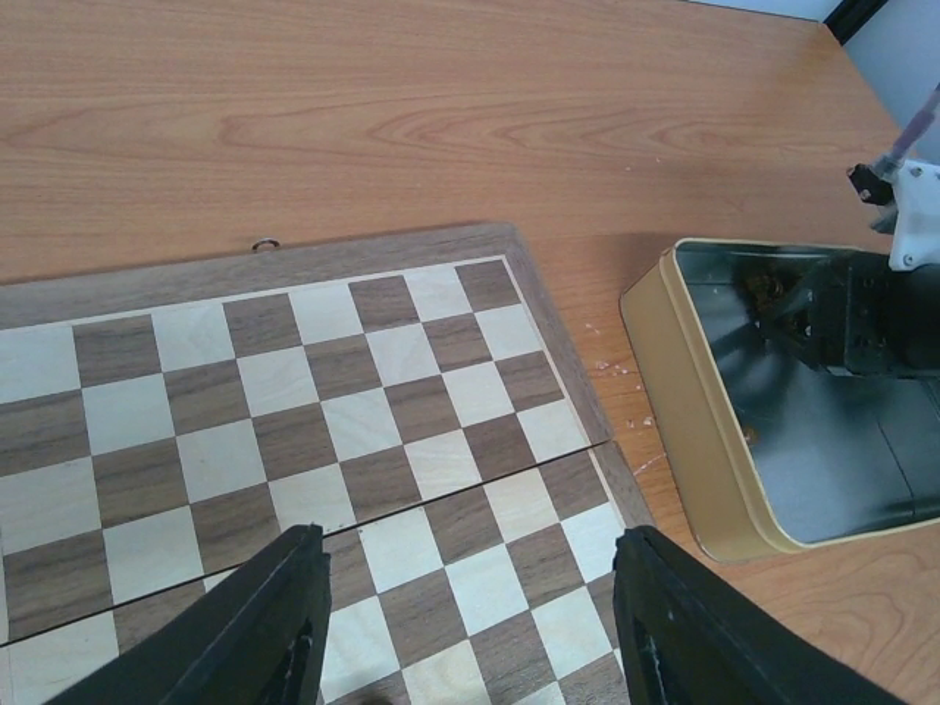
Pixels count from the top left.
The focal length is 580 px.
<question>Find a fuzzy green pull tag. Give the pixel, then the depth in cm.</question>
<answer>This photo doesn't show any fuzzy green pull tag.</answer>
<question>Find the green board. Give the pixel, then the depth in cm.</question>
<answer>I can't spot any green board.</answer>
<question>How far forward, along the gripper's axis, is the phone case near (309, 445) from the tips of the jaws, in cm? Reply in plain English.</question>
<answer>I can't spot any phone case.</answer>
<question>Find the board. Give the pixel, then the depth in cm.</question>
<answer>(295, 382), 26.4 centimetres</answer>
